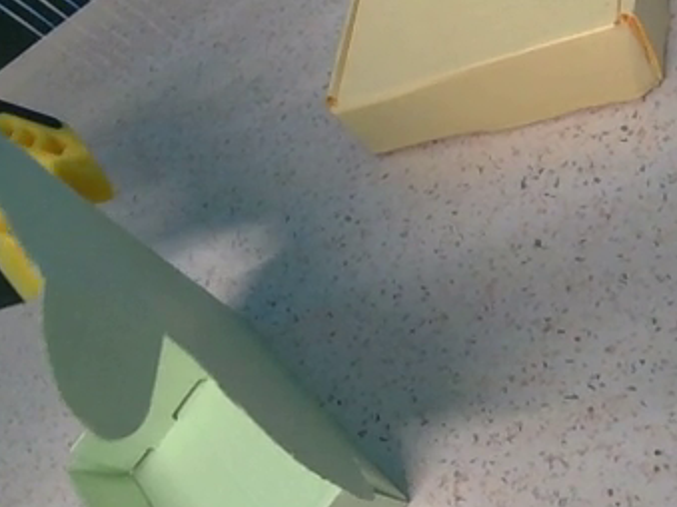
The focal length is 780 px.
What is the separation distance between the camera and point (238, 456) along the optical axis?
37.8cm

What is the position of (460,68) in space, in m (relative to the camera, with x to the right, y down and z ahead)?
(0.052, -0.078, 0.330)

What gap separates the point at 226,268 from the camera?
1.465 ft

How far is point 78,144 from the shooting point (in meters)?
0.366

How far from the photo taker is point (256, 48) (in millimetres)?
522

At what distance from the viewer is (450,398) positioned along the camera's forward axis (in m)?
0.315

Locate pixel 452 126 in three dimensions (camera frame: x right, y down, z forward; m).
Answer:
(0.053, -0.059, 0.362)

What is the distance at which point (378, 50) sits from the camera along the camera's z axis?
370 millimetres

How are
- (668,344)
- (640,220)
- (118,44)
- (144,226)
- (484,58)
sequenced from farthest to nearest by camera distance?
(118,44), (144,226), (484,58), (640,220), (668,344)

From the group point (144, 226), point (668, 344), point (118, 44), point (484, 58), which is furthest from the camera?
point (118, 44)

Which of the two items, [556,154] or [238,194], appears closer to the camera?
[556,154]

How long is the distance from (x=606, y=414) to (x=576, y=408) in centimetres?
1.2

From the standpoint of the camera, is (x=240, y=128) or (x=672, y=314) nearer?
(x=672, y=314)

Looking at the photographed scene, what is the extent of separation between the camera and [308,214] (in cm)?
41.9

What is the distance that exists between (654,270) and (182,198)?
1.025ft

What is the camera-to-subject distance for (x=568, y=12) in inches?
11.90

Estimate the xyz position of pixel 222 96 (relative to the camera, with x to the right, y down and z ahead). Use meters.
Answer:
(-0.075, -0.102, 0.524)

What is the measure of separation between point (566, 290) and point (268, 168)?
21.4 centimetres

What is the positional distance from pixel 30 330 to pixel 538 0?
0.412 metres

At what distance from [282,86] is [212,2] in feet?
0.467

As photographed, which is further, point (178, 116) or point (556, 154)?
point (178, 116)

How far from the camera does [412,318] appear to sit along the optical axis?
0.345 m

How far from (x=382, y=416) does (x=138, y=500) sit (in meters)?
0.147
